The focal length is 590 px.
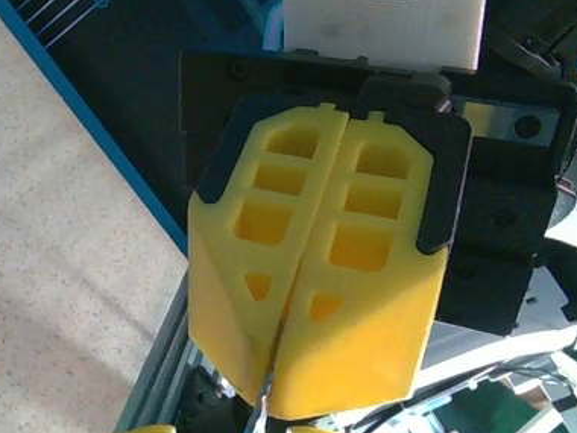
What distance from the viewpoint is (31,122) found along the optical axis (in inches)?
23.21

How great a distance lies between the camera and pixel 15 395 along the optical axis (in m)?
0.386

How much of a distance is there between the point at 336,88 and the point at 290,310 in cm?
7.1

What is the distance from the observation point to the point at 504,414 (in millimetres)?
1391

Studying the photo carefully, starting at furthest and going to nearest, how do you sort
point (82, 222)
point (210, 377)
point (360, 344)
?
point (210, 377)
point (82, 222)
point (360, 344)

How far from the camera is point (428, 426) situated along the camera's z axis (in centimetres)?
131.5

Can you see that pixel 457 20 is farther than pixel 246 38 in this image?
No

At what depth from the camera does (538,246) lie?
159mm

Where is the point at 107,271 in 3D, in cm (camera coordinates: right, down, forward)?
(-17.9, 5.4, 56.8)

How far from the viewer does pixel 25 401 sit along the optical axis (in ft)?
1.278

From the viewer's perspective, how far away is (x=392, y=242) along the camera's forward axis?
0.360ft

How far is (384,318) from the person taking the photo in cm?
10.3

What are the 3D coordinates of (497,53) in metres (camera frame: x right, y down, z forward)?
(0.069, -0.054, 0.206)

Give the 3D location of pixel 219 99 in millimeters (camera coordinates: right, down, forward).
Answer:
(-19, -31, 159)

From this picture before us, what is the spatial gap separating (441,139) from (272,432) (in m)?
0.391

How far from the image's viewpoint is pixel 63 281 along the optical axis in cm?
49.8

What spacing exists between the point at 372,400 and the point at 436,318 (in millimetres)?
67

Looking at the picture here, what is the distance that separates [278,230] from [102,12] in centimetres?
68.5

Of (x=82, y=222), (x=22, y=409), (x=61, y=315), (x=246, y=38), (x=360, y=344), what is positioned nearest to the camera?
(x=360, y=344)

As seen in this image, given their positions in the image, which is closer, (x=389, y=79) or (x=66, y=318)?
(x=389, y=79)

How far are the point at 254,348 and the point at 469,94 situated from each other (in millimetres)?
94

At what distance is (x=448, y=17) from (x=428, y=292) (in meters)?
0.074
